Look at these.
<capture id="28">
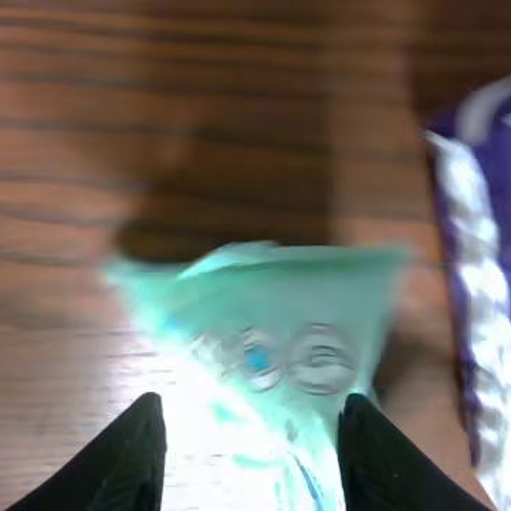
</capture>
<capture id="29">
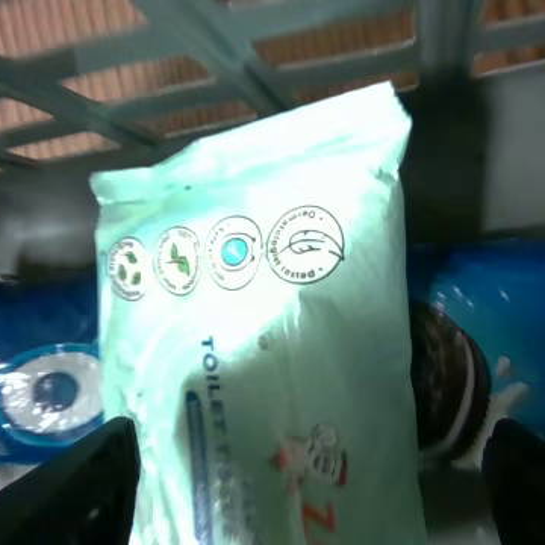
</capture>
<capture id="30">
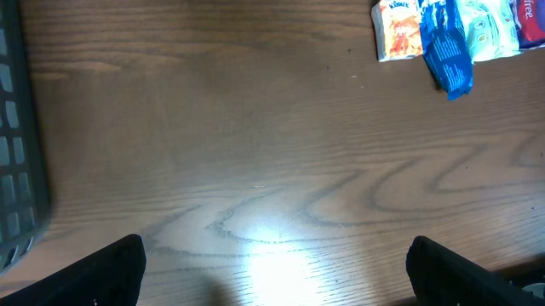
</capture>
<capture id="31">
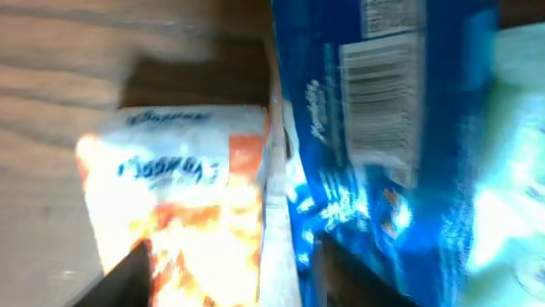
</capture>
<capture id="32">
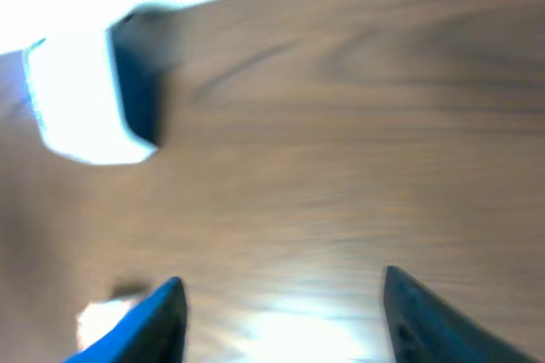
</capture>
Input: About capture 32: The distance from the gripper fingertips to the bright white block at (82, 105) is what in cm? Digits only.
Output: 28
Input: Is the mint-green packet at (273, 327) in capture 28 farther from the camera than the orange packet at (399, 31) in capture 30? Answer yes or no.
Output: No.
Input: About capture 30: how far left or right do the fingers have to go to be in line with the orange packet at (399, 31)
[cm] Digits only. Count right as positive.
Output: 16
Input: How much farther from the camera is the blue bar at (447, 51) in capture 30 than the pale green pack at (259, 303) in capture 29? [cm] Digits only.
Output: 29
